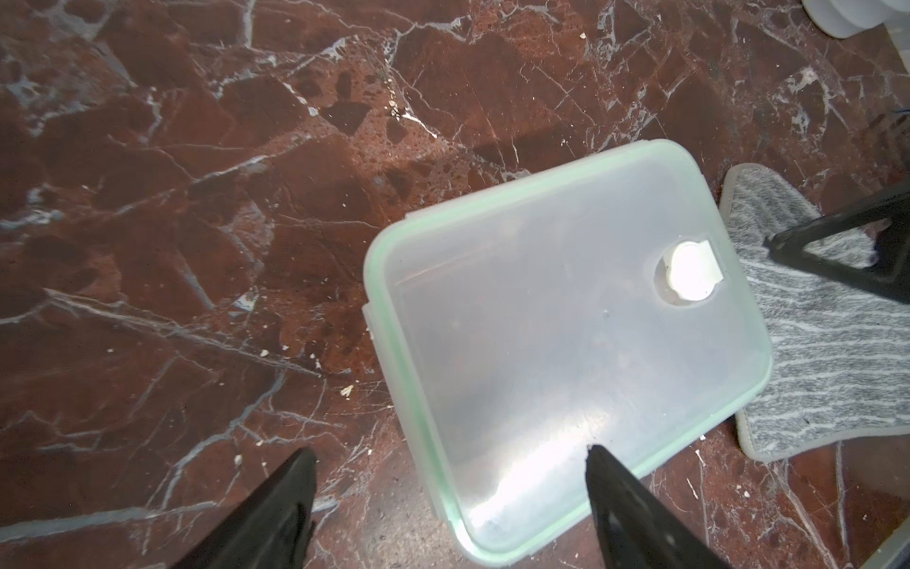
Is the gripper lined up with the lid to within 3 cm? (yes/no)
No.
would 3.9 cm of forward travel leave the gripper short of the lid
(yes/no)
Yes.
